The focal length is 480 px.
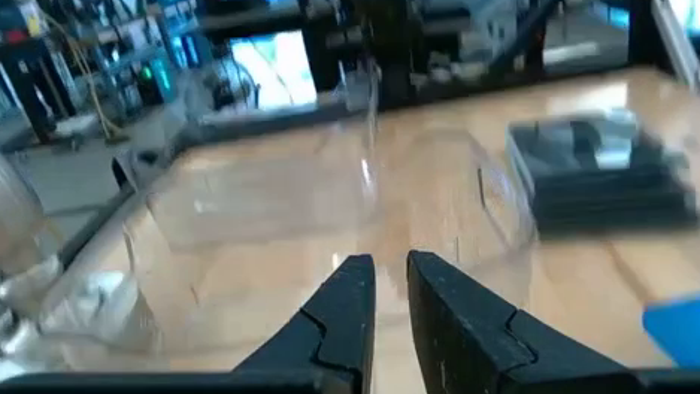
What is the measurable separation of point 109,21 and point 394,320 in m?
4.31

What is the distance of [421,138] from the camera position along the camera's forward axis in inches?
24.80

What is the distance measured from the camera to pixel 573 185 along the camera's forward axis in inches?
15.89

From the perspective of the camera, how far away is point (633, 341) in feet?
0.96

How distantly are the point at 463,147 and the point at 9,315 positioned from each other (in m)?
0.47

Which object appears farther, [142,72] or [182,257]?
[142,72]

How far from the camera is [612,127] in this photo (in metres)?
0.47

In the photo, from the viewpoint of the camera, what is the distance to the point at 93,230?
0.57m

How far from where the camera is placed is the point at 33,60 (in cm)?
369.9

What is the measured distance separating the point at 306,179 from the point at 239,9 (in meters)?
0.84

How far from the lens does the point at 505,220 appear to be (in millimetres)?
430

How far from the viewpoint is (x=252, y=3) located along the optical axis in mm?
1247

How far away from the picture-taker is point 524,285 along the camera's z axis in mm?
354

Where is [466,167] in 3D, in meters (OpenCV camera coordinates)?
(0.127, -0.032, 0.531)

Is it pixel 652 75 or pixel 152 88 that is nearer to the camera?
pixel 652 75

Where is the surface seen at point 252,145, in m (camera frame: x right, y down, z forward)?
(-0.148, -0.079, 0.734)

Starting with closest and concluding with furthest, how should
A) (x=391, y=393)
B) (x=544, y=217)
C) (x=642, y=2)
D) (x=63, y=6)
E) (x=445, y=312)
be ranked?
(x=445, y=312) → (x=391, y=393) → (x=544, y=217) → (x=642, y=2) → (x=63, y=6)

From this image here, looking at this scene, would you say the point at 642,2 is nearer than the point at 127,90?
Yes

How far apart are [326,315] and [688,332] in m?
0.26

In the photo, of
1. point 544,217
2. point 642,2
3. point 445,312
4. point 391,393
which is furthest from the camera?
point 642,2

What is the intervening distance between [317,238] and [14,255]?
0.24 meters

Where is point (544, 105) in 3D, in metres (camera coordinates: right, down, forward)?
(0.260, -0.123, 0.647)

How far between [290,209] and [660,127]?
40.9 cm
